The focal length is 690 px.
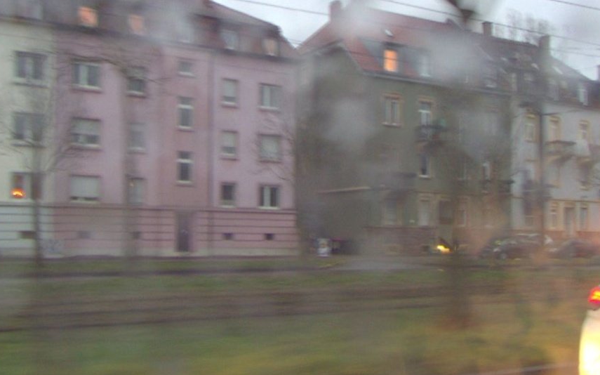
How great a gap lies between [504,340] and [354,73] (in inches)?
1696

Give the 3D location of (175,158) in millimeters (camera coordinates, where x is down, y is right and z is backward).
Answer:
(-1642, -7345, -40336)

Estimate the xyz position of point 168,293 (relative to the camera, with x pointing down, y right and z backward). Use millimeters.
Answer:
(2071, -2686, -13827)

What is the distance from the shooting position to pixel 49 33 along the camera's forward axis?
16.8ft

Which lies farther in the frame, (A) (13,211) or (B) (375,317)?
(A) (13,211)

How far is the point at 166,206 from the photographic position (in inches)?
1564

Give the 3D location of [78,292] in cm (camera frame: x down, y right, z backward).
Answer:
(210, -460, -1398)

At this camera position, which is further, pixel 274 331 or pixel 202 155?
pixel 202 155

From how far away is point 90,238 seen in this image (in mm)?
37317

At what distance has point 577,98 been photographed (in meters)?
61.3

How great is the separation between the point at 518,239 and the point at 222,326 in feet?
66.6

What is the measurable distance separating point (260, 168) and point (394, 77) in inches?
509

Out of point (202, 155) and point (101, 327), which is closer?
point (101, 327)

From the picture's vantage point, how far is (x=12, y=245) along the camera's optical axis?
115 ft

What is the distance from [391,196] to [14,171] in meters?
26.1

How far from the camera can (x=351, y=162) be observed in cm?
4952

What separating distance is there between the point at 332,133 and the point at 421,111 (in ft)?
22.2

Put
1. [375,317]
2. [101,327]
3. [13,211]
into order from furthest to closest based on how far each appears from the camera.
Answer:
[13,211], [375,317], [101,327]

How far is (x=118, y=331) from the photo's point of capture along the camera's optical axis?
27.0 feet

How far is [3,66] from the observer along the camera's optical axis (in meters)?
35.3

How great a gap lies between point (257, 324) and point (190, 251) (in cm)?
3185

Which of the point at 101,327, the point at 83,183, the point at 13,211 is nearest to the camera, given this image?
the point at 101,327

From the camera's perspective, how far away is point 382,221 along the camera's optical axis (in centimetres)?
4900
